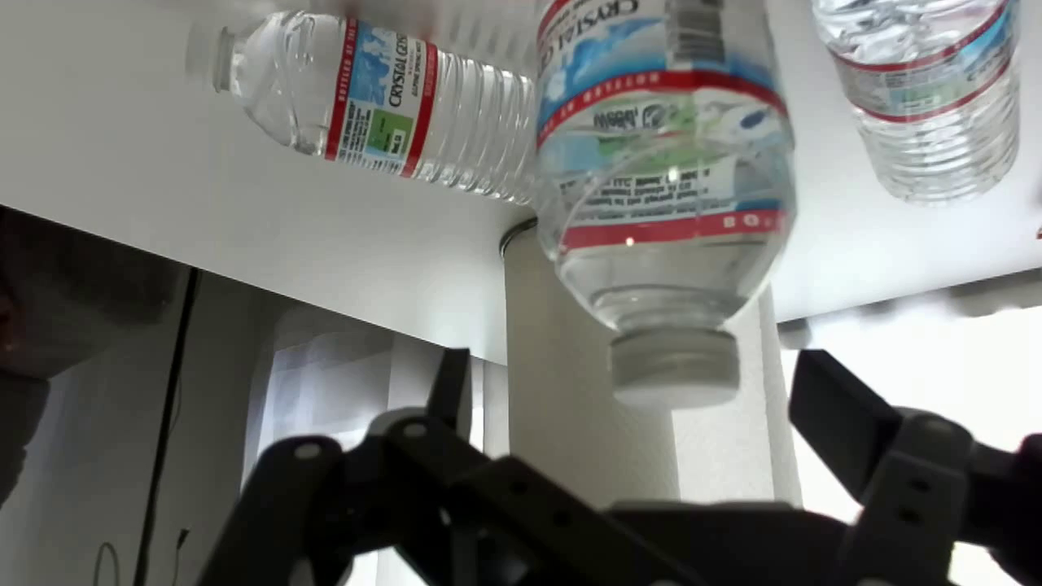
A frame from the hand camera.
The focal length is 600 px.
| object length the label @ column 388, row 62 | 6.1 cm |
